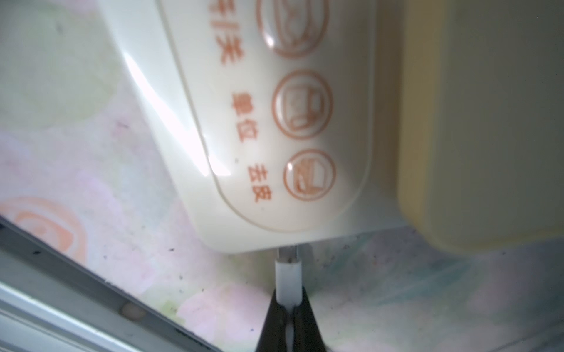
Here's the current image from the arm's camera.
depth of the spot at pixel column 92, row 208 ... 70 mm
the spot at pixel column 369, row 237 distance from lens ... 83 mm
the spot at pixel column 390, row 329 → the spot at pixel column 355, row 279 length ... 50 mm
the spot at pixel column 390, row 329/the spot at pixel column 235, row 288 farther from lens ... the spot at pixel column 390, row 329
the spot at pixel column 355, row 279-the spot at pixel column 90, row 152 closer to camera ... the spot at pixel column 90, row 152
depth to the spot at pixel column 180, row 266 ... 84 mm
